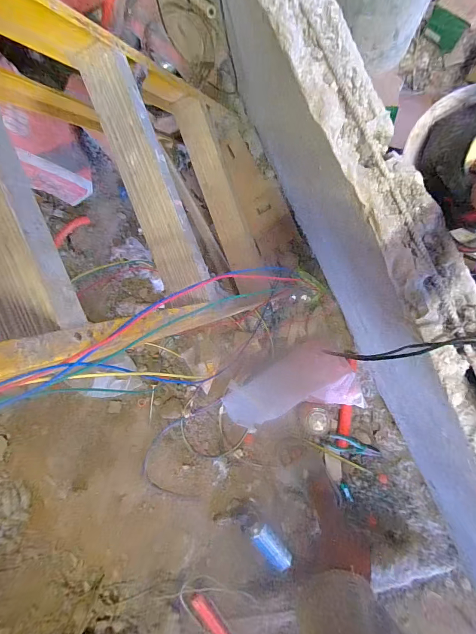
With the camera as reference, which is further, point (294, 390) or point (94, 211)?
point (94, 211)

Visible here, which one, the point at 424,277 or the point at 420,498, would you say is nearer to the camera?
the point at 424,277

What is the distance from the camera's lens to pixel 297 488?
3.687 ft

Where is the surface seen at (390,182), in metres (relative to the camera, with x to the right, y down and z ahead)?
(0.245, -0.217, 0.538)

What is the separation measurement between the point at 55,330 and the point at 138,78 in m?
0.551

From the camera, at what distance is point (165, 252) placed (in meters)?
0.609

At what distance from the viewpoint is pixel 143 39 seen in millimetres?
924

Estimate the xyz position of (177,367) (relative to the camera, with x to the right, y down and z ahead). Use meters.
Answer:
(-0.212, 0.177, 1.167)

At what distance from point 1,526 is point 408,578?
1446 millimetres

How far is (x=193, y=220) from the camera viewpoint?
1041 mm

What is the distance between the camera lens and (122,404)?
1.160 metres

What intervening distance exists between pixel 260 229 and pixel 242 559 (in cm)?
112.1

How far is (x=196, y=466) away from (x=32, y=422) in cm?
58.9

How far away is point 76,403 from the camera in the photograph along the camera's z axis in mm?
1119

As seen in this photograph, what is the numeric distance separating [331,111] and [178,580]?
4.574 ft

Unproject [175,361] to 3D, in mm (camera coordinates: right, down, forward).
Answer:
(-218, 155, 1168)

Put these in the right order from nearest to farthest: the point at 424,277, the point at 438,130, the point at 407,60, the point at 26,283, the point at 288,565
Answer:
the point at 26,283 < the point at 424,277 < the point at 438,130 < the point at 407,60 < the point at 288,565

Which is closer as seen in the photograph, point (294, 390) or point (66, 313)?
point (66, 313)

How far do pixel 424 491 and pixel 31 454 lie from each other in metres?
1.299

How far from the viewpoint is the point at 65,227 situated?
1167 millimetres

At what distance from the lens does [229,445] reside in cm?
116.2

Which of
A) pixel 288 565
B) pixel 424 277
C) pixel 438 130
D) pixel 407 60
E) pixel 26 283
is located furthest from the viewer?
pixel 288 565

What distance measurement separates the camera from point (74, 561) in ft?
3.919
